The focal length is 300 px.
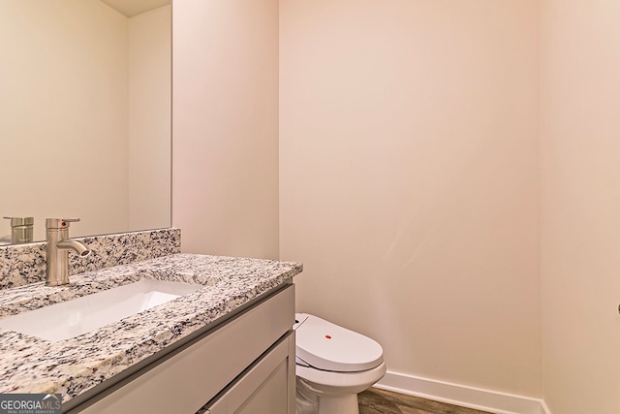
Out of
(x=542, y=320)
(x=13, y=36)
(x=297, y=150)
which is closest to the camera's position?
(x=13, y=36)

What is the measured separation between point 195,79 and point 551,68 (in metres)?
1.63

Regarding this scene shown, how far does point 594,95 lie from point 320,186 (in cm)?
132

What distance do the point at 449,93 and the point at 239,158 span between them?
1229mm

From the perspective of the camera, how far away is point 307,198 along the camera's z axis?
198cm

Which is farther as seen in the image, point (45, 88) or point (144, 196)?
point (144, 196)

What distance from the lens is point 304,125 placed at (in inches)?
78.1

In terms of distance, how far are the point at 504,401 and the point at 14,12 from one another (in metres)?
2.50

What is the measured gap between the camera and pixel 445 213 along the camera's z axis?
170 cm

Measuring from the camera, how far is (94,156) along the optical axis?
0.94m

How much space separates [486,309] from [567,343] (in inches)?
15.1

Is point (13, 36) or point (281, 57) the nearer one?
point (13, 36)

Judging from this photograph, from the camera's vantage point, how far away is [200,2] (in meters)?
1.33

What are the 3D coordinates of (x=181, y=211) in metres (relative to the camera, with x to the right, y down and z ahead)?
(-0.53, 0.02, 1.22)

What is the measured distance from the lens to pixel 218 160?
142 centimetres

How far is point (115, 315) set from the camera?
2.57ft

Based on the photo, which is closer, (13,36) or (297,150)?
(13,36)

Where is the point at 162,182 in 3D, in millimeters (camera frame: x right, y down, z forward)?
(-581, -95, 1165)

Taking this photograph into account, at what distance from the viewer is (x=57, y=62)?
2.77ft

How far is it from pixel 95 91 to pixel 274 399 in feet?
3.61

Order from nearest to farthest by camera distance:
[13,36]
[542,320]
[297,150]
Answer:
[13,36] < [542,320] < [297,150]

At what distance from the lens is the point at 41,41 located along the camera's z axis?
0.81m

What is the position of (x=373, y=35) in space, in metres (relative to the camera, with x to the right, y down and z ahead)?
(0.39, -1.05, 1.81)
